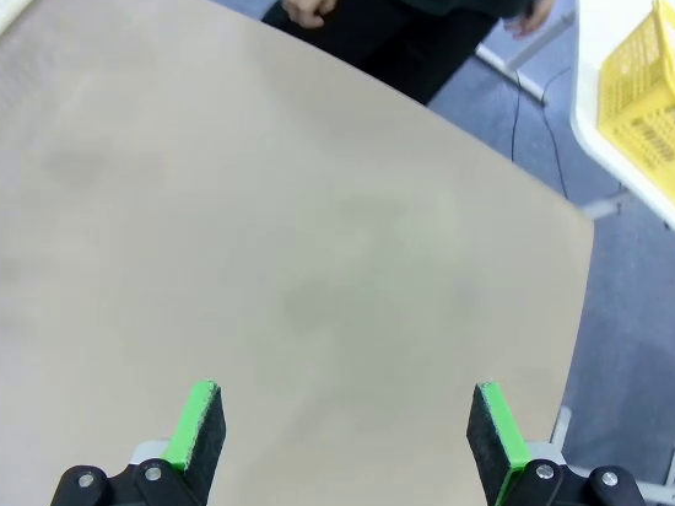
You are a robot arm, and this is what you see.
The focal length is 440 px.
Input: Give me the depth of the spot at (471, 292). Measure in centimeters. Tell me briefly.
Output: I'd estimate 47.7 centimetres.
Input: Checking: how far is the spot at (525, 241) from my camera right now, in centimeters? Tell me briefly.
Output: 51.8 centimetres.
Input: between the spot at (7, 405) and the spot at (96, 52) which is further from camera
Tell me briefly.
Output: That's the spot at (96, 52).
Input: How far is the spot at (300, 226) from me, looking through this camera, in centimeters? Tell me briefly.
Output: Looks like 43.6 centimetres.
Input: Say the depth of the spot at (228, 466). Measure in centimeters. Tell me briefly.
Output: I'd estimate 36.4 centimetres.
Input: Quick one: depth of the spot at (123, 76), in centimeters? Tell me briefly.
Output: About 41.5 centimetres.
